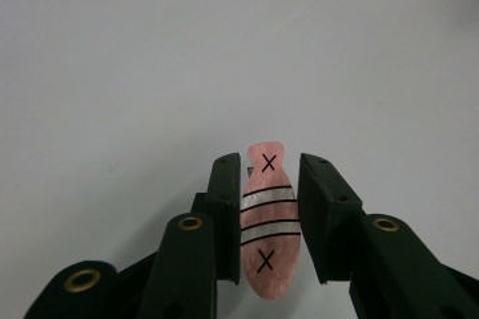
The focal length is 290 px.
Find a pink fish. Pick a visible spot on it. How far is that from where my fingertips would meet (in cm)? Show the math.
Where the fingertips would meet: pixel (269, 178), depth ≈ 11.4 cm
Pink fish: pixel (270, 233), depth ≈ 9.1 cm
Forward = object depth − fingertip depth = 9.1 − 11.4 = -2.3 cm
Right of the fingertips ≈ -0.2 cm
Down from the fingertips ≈ 1.6 cm
Distance = √(forward² + right² + down²) = √((-2.3)² + (-0.2)² + 1.6²) = 2.8 cm
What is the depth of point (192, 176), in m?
0.147
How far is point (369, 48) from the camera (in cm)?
22.1
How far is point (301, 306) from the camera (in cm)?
12.1
